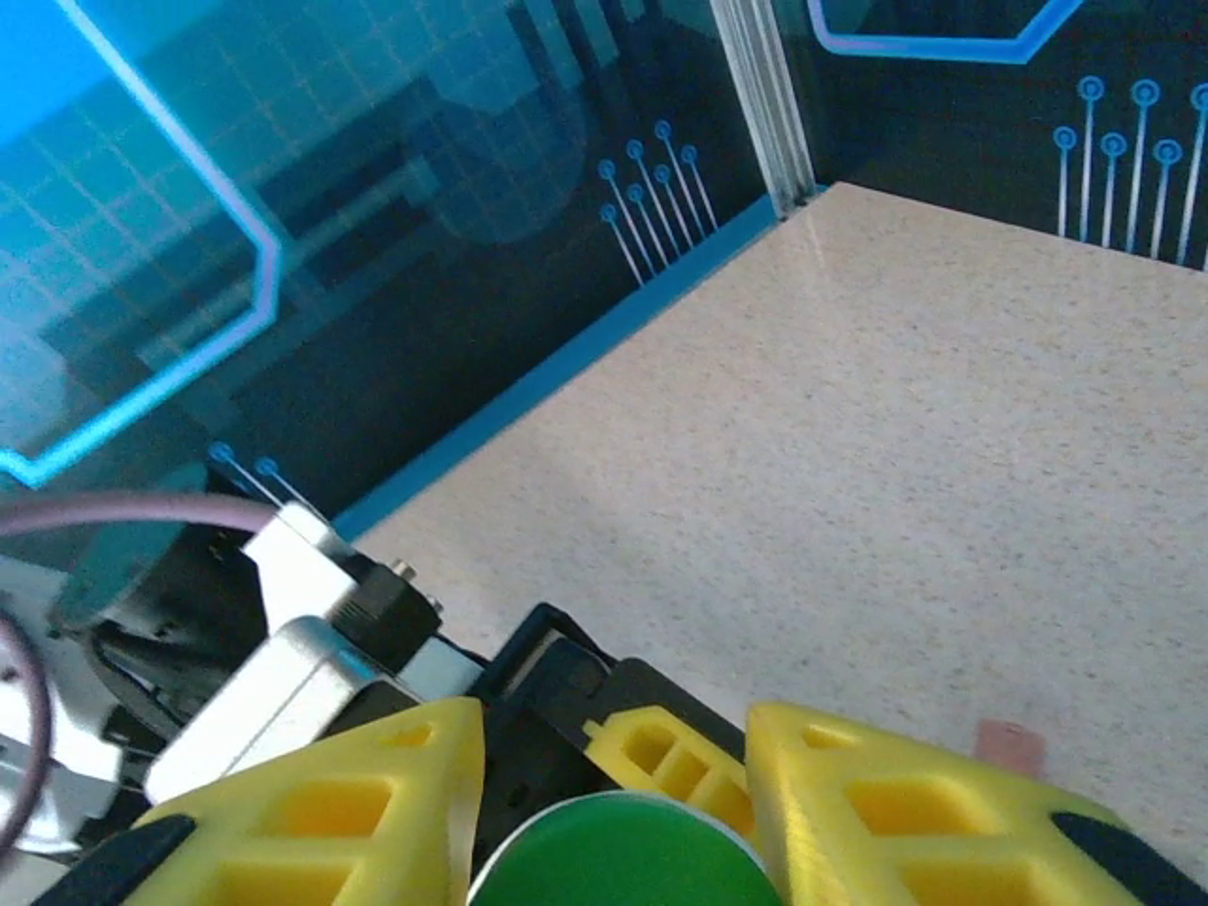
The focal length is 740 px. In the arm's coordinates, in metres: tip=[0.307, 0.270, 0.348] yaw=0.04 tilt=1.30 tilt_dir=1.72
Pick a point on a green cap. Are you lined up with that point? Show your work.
Green cap: at (621, 865)
Spot straight below the gripper: below the image
Offset right in the image: about 0.001 m
Offset up in the image: about -0.016 m, after correcting for the viewing angle (in raw pixels, the point is above the landing spot)
Image right, in the arm's axes = (cos(yaw), sin(yaw)) = (cos(0.04), sin(0.04)) = (0.999, 0.040)
Image up, in the arm's axes = (-sin(yaw), cos(yaw)) = (-0.040, 0.999)
Move = offset right * image right + offset up * image up = 0.001 * (0.999, 0.040) + (-0.016) * (-0.040, 0.999) = (0.002, -0.016) m
Goal = tip + move = (0.307, 0.270) + (0.002, -0.016) = (0.309, 0.254) m
Distance to move = sqrt(0.002^2 + (-0.016)^2) = 0.016 m
Lined up (within 0.02 m)? 0.016 < 0.02, so yes
